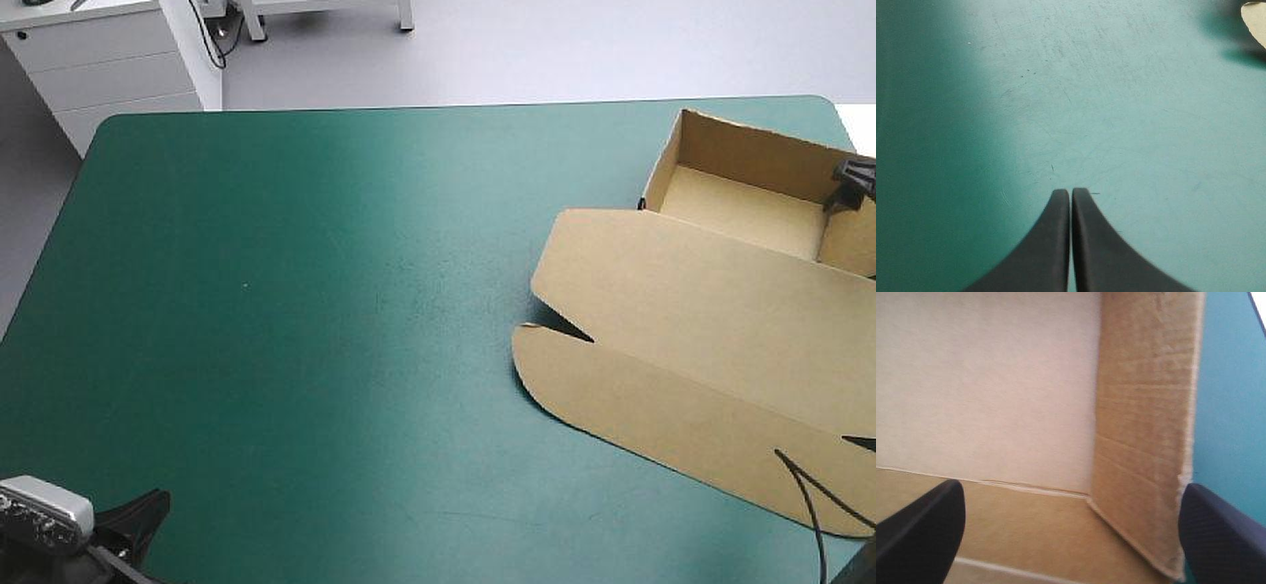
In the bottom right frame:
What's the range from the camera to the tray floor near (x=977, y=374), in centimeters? ~27.6 centimeters
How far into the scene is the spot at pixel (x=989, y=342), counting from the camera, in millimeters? ~270 millimeters
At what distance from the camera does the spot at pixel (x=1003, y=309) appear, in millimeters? ~264 millimeters
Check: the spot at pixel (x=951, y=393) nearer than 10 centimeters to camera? no
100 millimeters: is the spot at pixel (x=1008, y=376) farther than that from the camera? yes
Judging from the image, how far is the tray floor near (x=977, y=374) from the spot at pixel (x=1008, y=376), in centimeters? ~2.8 centimeters
